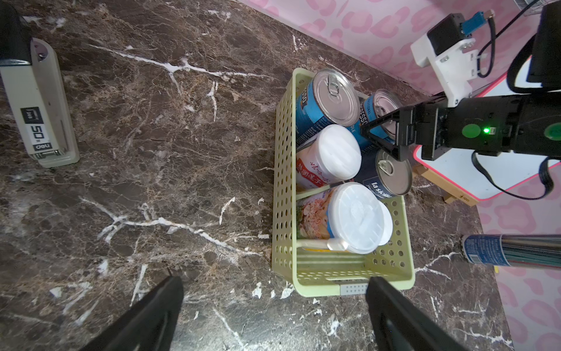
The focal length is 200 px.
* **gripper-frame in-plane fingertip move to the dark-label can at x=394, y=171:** right by 17.6 centimetres and down by 3.7 centimetres
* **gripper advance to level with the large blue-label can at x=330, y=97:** 21.6 centimetres
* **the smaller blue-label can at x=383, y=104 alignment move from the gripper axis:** right by 17.5 centimetres and up by 4.0 centimetres
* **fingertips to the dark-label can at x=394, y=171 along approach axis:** 19.5 centimetres
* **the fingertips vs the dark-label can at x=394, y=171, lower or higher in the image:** lower
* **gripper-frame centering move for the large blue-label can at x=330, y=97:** right by 7.6 centimetres and up by 5.6 centimetres
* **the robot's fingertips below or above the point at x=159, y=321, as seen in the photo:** above
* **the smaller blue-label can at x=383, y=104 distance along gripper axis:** 26.6 centimetres
